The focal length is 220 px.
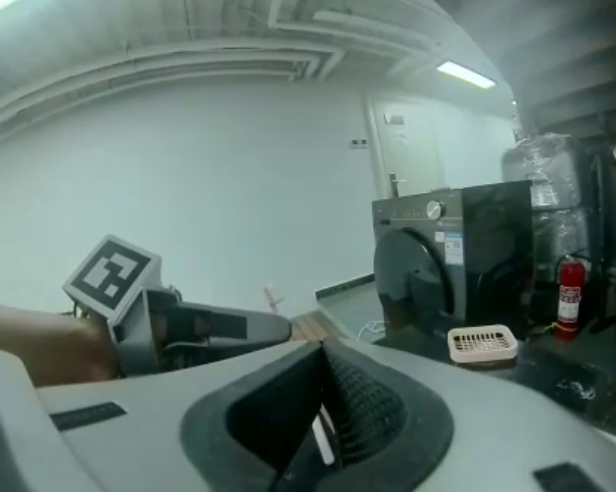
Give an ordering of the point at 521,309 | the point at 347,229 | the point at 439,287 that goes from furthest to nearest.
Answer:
the point at 347,229 > the point at 521,309 > the point at 439,287

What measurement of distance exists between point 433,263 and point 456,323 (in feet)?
1.03

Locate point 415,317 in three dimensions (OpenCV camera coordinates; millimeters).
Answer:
(443, 304, 862)

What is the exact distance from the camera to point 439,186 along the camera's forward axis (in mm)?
2523

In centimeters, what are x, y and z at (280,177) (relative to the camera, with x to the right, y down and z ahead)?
(-25.1, -61.0, 194.9)

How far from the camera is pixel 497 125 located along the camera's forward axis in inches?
113.70

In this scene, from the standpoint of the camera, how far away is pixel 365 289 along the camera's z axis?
2167 millimetres

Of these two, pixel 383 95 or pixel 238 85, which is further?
pixel 383 95

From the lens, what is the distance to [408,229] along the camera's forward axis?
2.795 ft

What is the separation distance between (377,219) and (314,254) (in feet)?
3.51

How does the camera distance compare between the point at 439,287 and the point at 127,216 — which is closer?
the point at 439,287

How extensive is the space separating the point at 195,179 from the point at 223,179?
0.776 feet

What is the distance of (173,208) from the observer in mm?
1698

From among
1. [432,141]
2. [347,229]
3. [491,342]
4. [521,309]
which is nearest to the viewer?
[491,342]

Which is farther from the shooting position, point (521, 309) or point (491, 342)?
point (521, 309)

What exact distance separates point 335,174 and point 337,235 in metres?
0.60

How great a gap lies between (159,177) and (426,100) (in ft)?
10.51

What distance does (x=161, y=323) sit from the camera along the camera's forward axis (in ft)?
0.52

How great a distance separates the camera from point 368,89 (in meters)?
2.14

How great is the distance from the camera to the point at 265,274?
1979 millimetres

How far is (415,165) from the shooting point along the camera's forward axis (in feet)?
7.85

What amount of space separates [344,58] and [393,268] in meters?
2.26

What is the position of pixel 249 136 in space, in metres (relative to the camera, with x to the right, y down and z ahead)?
(-0.532, -0.966, 1.831)
